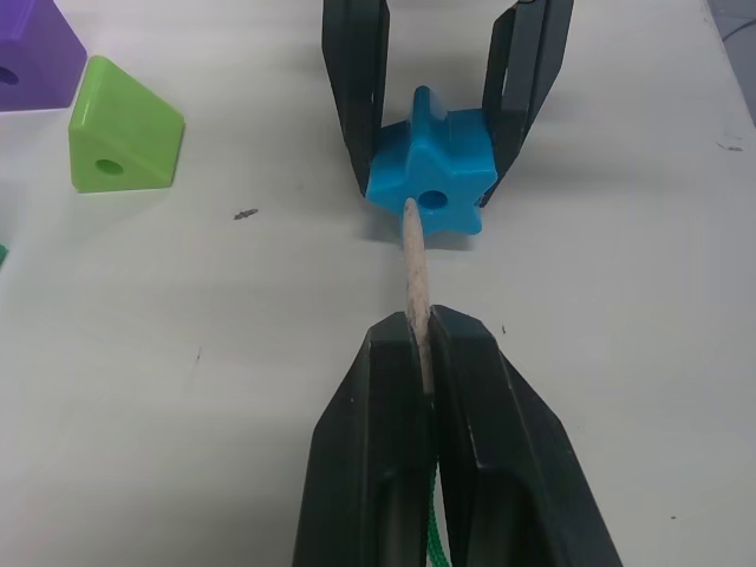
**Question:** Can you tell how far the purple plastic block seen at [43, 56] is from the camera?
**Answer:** 0.153 m

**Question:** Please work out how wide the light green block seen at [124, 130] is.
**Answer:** 0.032 m

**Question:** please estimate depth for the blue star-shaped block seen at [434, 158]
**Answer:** 0.105 m

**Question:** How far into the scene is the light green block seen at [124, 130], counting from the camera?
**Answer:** 0.133 m

